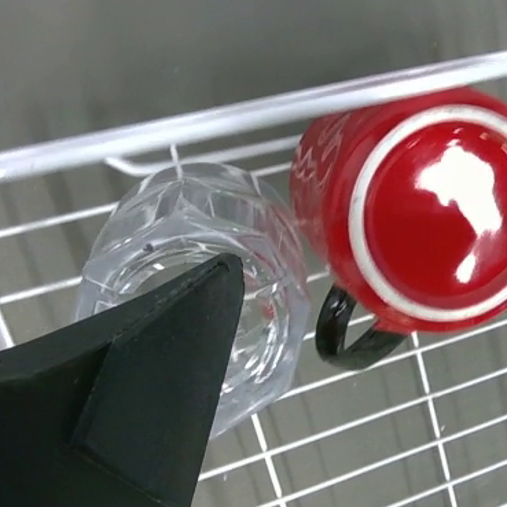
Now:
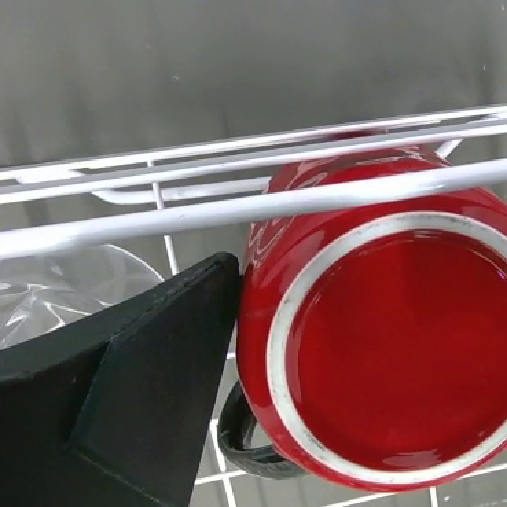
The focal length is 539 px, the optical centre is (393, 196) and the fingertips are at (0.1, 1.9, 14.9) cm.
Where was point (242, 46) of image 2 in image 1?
[230, 38]
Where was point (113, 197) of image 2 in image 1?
[128, 167]
